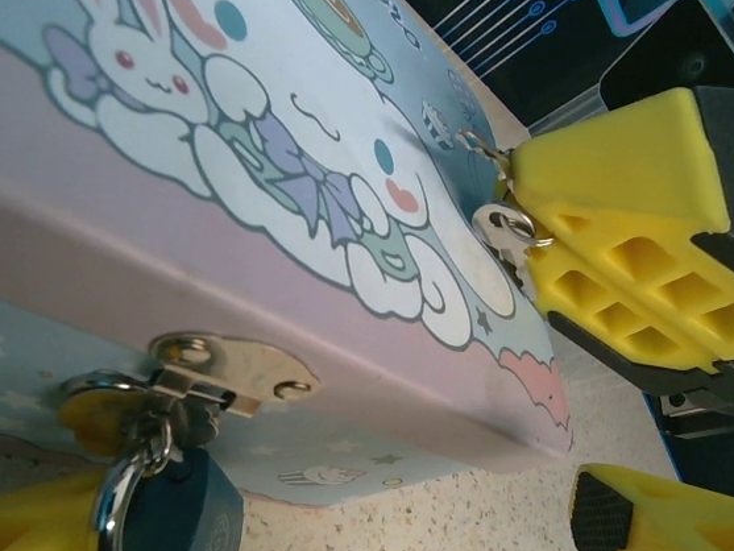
Which is positioned closer to the gripper's fingertips, the metal hasp near (233, 376) or the pale blue cartoon tin box near (253, 144)?
metal hasp
So, the padlock near (177, 537) or the key near (501, 231), which would you say is closer to the gripper's fingertips?
padlock
